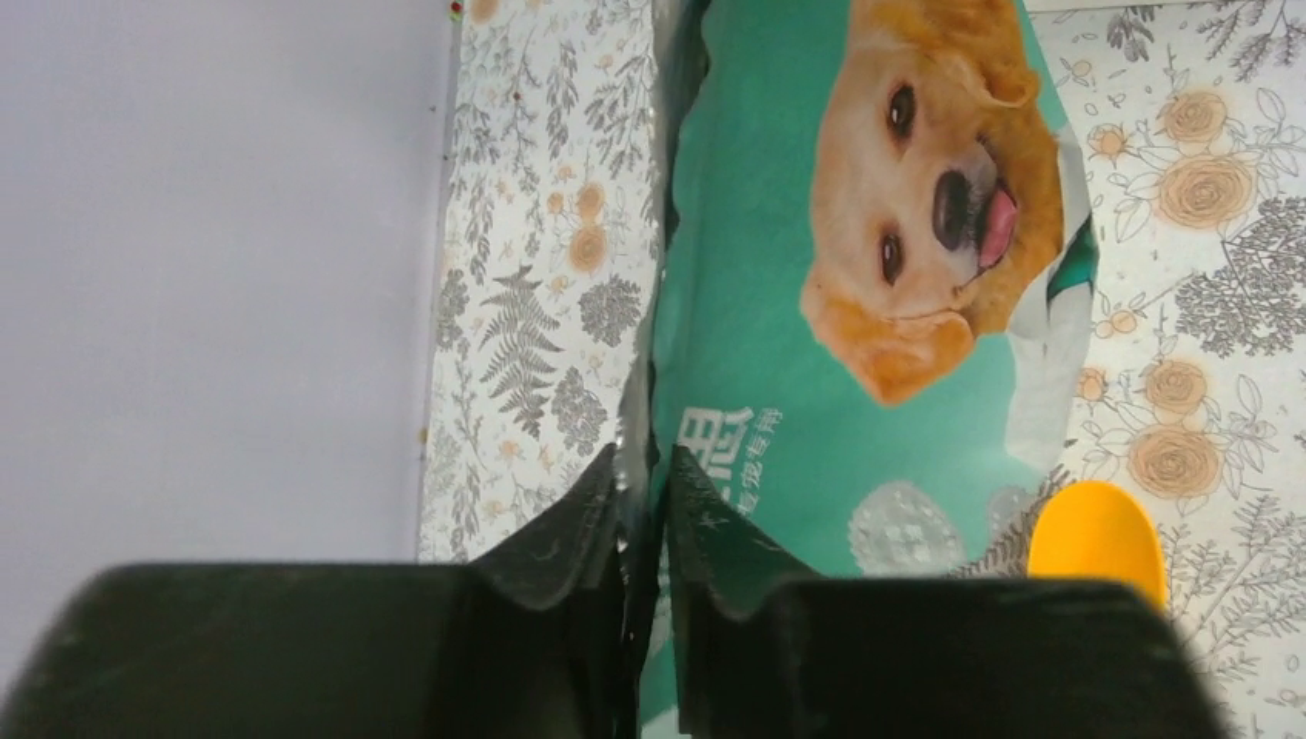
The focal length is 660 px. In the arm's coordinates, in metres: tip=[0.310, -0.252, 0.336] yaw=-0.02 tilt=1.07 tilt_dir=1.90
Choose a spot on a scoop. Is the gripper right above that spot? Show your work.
Scoop: at (1095, 542)
Going straight down, the gripper lands at: (918, 448)
Error right in the image ≈ 0.092 m
Error up in the image ≈ -0.048 m
Image right, in the arm's axes = (cos(yaw), sin(yaw)) = (cos(-0.02), sin(-0.02)) = (1.000, -0.020)
Image up, in the arm's axes = (-sin(yaw), cos(yaw)) = (0.020, 1.000)
Move = error right × image right + error up × image up = 0.092 × (1.000, -0.020) + (-0.048) × (0.020, 1.000) = (0.091, -0.050) m
New position = tip + move = (0.310, -0.252) + (0.091, -0.050) = (0.401, -0.302) m
Length of the move = √(0.091² + (-0.050)²) = 0.104 m
Lined up (within 0.02 m)? 0.104 ≥ 0.02, so no
